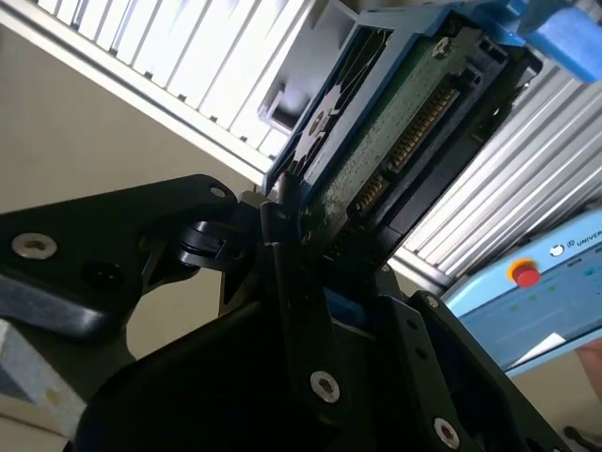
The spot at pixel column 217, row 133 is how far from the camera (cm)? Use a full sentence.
Measured from the camera, the spot at pixel column 217, row 133 is 44.4 centimeters away.
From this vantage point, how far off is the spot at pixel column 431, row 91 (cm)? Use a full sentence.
The distance between the camera and the spot at pixel column 431, row 91 comes out to 9.9 centimeters.
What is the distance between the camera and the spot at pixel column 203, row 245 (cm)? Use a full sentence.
From the lens, the spot at pixel column 203, row 245 is about 10.7 centimeters away.
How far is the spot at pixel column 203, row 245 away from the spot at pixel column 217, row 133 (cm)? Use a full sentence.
Measured point to point, the spot at pixel column 203, row 245 and the spot at pixel column 217, row 133 are 36.3 centimeters apart.
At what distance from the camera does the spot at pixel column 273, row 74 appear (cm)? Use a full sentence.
In camera coordinates, the spot at pixel column 273, row 74 has a depth of 40.8 centimeters.
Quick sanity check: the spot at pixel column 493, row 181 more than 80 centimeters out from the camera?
no
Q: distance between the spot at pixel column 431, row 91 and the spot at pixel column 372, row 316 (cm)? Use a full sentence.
From the spot at pixel column 431, row 91 to the spot at pixel column 372, row 316 it is 6.5 centimeters.
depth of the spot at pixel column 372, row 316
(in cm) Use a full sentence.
Measured from the camera, the spot at pixel column 372, row 316 is 10.9 centimeters away.
